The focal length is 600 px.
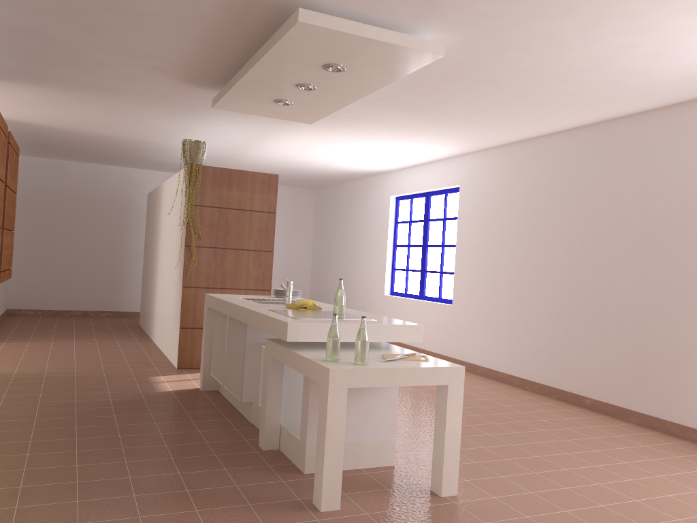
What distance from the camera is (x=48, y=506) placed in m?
2.60

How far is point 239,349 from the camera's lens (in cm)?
414

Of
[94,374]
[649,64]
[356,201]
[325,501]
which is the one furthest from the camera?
[356,201]

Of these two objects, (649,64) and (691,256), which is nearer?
(649,64)

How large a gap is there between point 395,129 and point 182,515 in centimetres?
436

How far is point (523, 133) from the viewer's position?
5895mm

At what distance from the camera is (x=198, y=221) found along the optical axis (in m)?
5.91

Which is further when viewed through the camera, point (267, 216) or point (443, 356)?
point (443, 356)

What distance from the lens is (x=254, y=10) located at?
11.0ft

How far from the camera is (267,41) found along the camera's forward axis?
3632mm

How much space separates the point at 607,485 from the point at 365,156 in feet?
17.0

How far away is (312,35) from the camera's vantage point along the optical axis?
330cm

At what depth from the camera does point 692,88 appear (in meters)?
4.22

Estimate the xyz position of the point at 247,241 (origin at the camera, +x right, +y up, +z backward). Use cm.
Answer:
(-102, 20, -612)

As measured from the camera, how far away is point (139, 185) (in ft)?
33.3

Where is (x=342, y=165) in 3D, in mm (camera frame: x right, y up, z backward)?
(-81, 1346, -8496)

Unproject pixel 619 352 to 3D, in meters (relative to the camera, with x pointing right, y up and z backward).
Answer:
(2.23, -0.75, -4.97)

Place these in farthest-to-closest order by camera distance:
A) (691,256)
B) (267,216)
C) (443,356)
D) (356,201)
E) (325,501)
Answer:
(356,201), (443,356), (267,216), (691,256), (325,501)

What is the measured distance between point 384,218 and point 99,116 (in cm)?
414

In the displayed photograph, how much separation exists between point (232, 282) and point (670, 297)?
3.90 m

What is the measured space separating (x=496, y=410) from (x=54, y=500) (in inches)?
133

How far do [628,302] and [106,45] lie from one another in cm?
439

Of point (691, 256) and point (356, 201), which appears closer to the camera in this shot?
point (691, 256)
